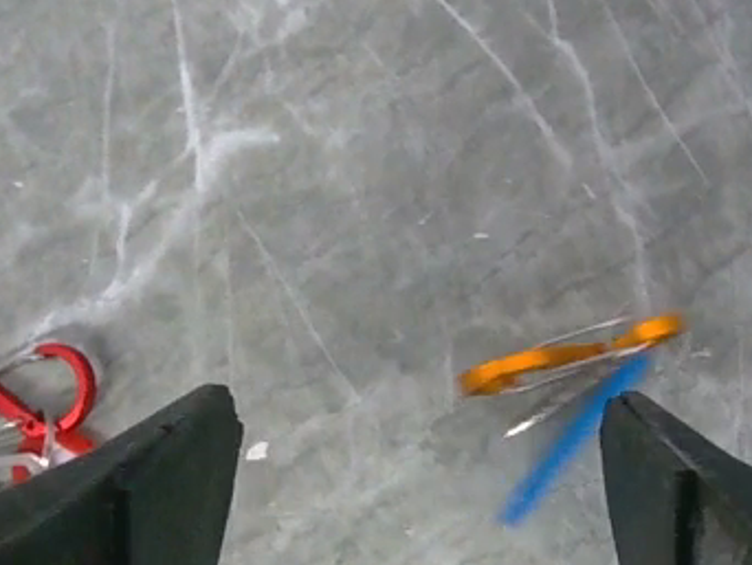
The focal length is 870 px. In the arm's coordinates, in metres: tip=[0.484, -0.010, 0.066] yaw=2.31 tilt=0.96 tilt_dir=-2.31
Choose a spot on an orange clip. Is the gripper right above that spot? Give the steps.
Orange clip: at (502, 374)
Where the gripper would land: (472, 390)
Error right in the picture: about 0.007 m
Error up in the picture: about 0.005 m
Picture right, in the arm's axes = (cos(yaw), sin(yaw)) = (cos(2.31), sin(2.31)) = (-0.674, 0.739)
Picture up, in the arm's axes = (-sin(yaw), cos(yaw)) = (-0.739, -0.674)
Move = error right * picture right + error up * picture up = 0.007 * (-0.674, 0.739) + 0.005 * (-0.739, -0.674) = (-0.008, 0.002) m
New position = tip + move = (0.484, -0.010) + (-0.008, 0.002) = (0.476, -0.008) m
Length of the move = sqrt((-0.008)^2 + 0.002^2) = 0.008 m
Lined up (within 0.02 m)? 0.008 < 0.02, so yes
